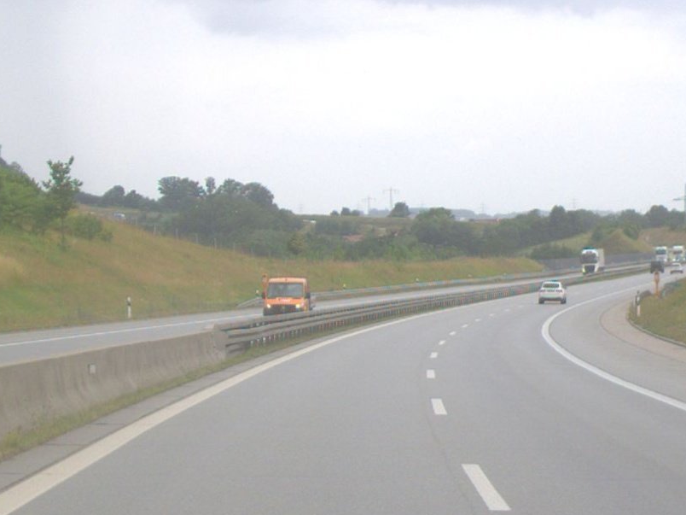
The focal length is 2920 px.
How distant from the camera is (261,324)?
7125 cm

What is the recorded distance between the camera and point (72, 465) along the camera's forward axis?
25.9 meters

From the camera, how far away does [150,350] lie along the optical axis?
45.6 metres

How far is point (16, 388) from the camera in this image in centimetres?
3023

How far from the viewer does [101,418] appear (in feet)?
112

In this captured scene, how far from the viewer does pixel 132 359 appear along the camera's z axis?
4284 cm
